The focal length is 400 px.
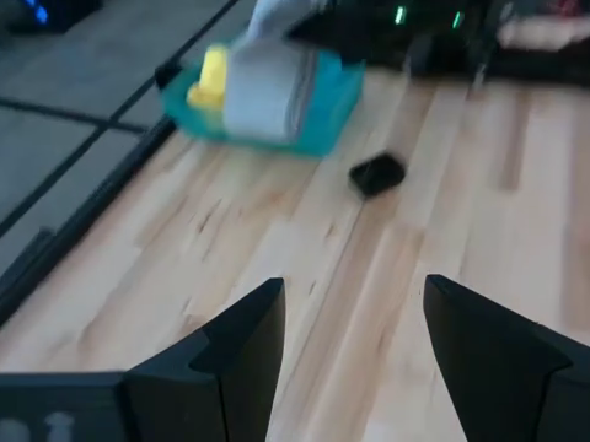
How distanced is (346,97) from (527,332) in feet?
1.662

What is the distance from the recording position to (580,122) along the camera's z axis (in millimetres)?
500

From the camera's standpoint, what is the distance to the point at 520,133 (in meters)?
0.505

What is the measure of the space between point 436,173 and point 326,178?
13.9cm

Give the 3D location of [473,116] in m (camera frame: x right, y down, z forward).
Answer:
(0.249, -0.146, 0.541)

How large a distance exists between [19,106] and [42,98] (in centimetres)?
14.1

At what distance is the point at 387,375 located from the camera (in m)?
0.349

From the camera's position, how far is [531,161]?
1.552 feet

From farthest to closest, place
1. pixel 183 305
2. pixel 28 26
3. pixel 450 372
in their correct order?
pixel 28 26 → pixel 183 305 → pixel 450 372

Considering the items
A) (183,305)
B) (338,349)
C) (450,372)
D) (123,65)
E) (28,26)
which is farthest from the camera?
(28,26)

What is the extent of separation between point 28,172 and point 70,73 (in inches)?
36.12

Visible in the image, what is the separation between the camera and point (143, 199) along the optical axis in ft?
1.781

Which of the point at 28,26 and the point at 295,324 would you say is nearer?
the point at 295,324

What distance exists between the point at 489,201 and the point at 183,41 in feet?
8.780

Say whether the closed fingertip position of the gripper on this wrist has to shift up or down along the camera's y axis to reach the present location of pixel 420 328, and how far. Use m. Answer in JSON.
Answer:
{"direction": "down", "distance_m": 0.082}

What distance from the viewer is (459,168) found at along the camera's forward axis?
0.485 m

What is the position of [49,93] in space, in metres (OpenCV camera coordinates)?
(-1.503, -0.781, 2.513)

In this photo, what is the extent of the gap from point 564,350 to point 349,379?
0.316 m

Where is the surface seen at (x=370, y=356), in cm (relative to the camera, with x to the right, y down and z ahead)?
(7.0, 12.5, 36.2)

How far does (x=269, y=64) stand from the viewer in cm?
44.9

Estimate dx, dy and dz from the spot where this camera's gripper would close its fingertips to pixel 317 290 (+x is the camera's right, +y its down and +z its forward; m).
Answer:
(0.008, 0.052, 0.306)

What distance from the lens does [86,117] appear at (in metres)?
2.276

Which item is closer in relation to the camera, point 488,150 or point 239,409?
point 239,409

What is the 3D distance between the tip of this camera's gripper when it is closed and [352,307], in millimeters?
298

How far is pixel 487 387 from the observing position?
0.072 meters

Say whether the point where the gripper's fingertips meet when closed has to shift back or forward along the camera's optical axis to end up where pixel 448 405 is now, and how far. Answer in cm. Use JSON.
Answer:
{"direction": "forward", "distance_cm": 21.6}

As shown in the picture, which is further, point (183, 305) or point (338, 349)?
point (183, 305)
